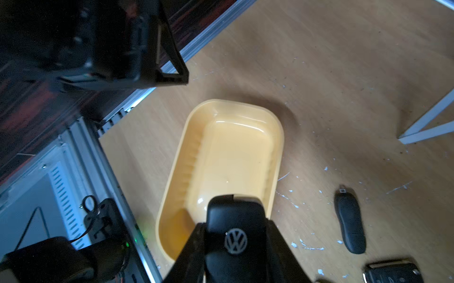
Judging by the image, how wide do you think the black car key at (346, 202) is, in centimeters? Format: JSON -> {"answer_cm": 3.1}
